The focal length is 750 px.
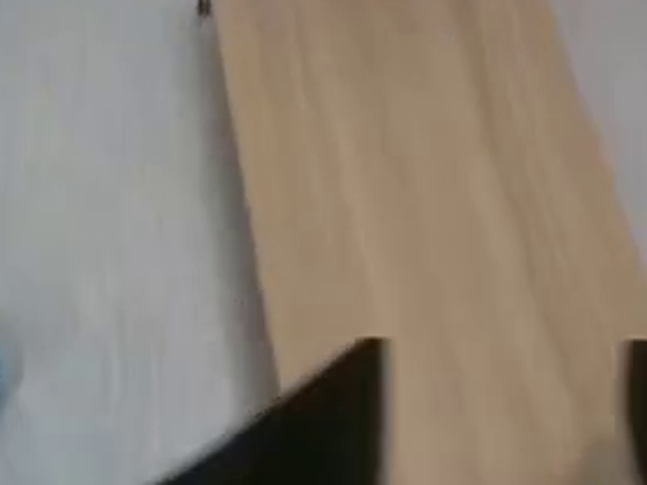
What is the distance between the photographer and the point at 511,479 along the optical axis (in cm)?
32.6

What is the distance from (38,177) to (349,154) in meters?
0.152

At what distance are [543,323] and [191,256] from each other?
0.587 ft

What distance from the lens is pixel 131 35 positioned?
1.420 ft

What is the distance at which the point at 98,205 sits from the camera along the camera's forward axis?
390 millimetres

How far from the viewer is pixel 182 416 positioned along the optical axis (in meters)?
0.354

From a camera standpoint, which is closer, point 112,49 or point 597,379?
point 597,379

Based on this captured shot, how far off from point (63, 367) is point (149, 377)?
0.121 feet

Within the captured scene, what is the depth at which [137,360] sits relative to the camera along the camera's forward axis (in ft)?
1.186

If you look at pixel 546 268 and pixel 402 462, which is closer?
pixel 402 462

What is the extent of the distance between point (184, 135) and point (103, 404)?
5.75 inches

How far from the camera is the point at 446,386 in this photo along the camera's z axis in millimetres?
340

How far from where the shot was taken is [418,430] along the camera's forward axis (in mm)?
329

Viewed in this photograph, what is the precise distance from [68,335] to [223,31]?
0.168 metres

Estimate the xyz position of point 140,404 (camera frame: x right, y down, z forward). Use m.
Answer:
(-0.081, 0.074, 0.353)

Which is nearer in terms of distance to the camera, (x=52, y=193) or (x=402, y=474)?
(x=402, y=474)

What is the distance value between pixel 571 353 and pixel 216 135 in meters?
0.220

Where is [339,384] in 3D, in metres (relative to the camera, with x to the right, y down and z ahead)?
(0.002, 0.017, 0.088)

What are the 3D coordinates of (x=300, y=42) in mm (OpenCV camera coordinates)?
(-11, -105, 402)

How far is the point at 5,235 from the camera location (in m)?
0.375

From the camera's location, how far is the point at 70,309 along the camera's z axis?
1.200ft
